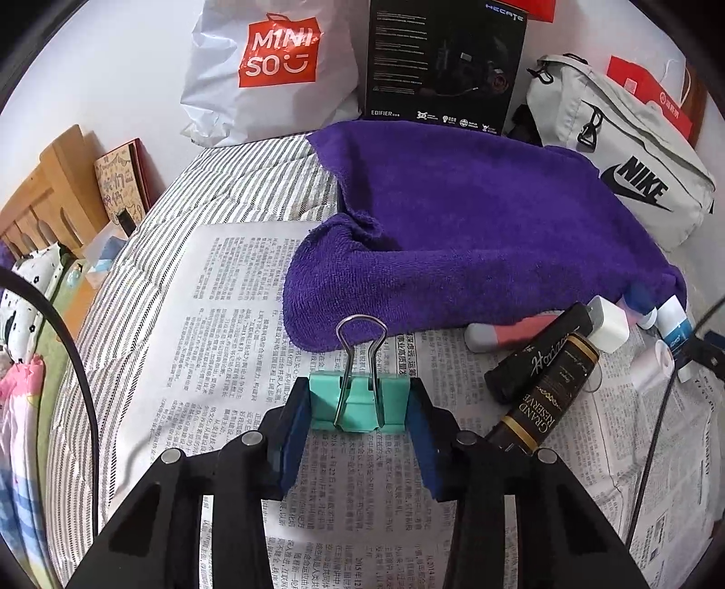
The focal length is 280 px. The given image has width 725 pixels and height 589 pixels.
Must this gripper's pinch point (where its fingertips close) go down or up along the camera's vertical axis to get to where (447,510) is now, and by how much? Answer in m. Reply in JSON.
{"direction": "down", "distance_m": 0.048}

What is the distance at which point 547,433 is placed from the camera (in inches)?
3.73

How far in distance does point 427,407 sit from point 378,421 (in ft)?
0.09

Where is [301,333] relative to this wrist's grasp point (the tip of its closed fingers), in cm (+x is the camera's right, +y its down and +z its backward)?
(-2.7, -2.6, -0.2)

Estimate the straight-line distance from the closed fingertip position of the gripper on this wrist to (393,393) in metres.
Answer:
0.03

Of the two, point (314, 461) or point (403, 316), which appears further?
point (403, 316)

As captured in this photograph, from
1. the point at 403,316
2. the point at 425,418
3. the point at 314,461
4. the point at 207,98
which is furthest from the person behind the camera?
the point at 207,98

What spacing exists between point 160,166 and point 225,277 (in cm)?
55.7

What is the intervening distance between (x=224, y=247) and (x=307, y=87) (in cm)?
21.9

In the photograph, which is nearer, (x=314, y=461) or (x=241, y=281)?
(x=314, y=461)

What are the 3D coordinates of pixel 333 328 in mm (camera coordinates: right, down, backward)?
(-12, 7, -131)

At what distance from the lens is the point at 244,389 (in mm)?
123

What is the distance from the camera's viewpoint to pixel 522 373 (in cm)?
11.5

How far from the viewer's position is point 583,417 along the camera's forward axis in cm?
11.1

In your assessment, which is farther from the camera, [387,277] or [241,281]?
[241,281]

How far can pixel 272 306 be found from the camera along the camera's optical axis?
0.491 feet

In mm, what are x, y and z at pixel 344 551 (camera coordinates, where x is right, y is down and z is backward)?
(-6, 95, -82)

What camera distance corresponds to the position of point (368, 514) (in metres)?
0.09

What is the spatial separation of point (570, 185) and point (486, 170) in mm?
127

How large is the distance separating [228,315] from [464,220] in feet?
0.57

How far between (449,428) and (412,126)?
278 millimetres

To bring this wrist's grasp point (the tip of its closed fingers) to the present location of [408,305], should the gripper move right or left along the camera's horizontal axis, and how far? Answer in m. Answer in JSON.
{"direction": "right", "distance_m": 0.024}

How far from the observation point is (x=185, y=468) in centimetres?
5.9

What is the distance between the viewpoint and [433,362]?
0.14m

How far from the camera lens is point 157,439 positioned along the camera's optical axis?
10.3 cm

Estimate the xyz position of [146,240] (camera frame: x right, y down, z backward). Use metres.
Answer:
(-0.192, -0.067, -0.192)

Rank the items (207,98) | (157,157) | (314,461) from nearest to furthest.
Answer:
1. (314,461)
2. (207,98)
3. (157,157)
